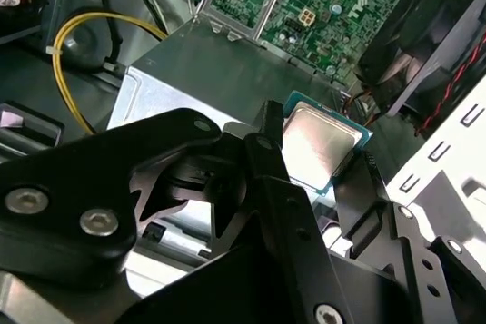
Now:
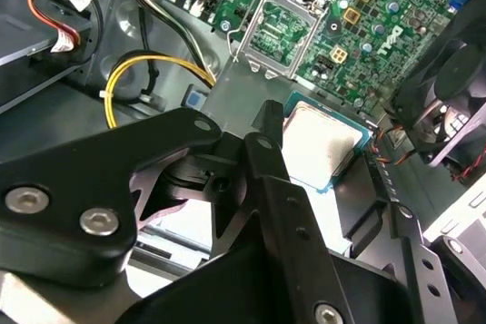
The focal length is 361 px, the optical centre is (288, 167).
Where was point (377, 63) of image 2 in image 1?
[349, 28]
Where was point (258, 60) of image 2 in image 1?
[220, 21]
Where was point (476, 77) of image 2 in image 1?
[438, 22]
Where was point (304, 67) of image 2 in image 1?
[273, 32]
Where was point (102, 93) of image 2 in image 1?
[49, 50]
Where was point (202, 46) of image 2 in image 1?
[165, 10]
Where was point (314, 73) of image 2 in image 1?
[282, 36]
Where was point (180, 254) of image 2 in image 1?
hidden
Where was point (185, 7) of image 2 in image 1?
out of view
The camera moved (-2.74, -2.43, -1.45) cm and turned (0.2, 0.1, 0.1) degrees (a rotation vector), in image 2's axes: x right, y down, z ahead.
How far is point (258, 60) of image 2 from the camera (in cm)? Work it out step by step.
Match in image 1: (220, 21)
Lens distortion: small
With the camera's turn undone = (220, 21) rotated by (-0.2, -0.1, -0.1) degrees = (219, 23)
Disparity in x = 219 - 258 = -39 px
Pixels from centre = 219 - 288 = -69 px
Depth = (focal length · move right - pixels from centre · move ahead) / disparity = (361 · (-2.74) - (-69) · (-1.45)) / (-39) = (-989.14 - 100.05) / (-39) = -1089.19 / (-39) = 27.9 cm
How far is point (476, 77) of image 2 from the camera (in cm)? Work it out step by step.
Match in image 1: (438, 22)
Lens distortion: small
With the camera's turn undone = (438, 22) rotated by (-0.2, -0.1, -0.1) degrees = (437, 23)
Disparity in y = 23 - 77 = -54 px
Pixels from centre = 23 - 167 = -144 px
Depth = (focal length · move down - pixels from centre · move ahead) / disparity = (361 · (-2.43) - (-144) · (-1.45)) / (-54) = (-877.23 - 208.8) / (-54) = -1086.03 / (-54) = 20.1 cm
